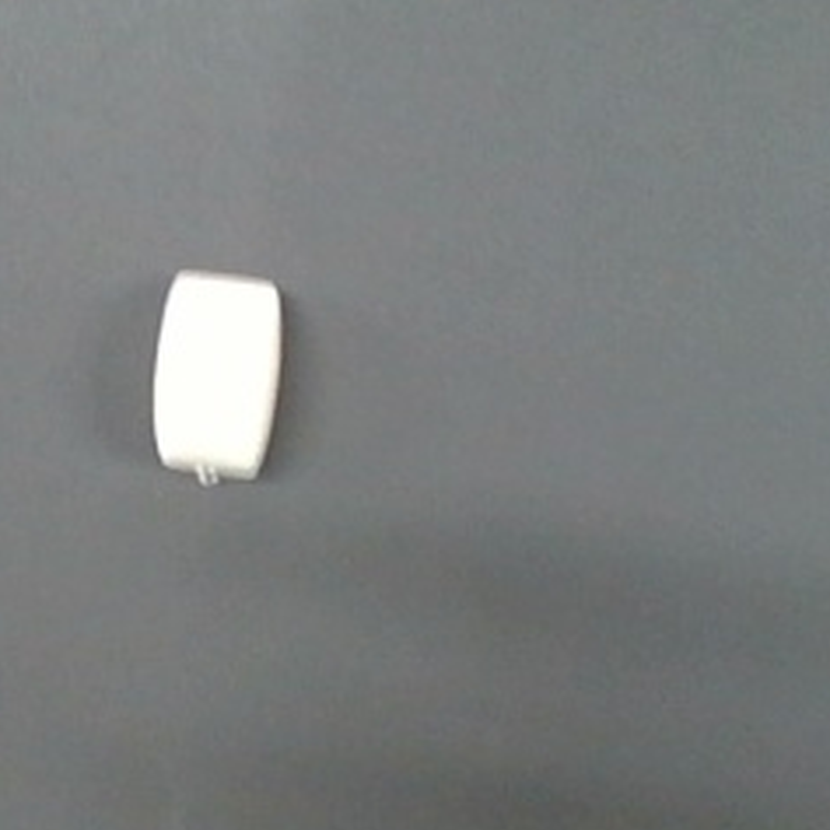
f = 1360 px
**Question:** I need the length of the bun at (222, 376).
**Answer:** 0.070 m

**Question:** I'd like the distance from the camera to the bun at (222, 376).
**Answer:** 0.426 m

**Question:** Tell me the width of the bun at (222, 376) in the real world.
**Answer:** 0.041 m

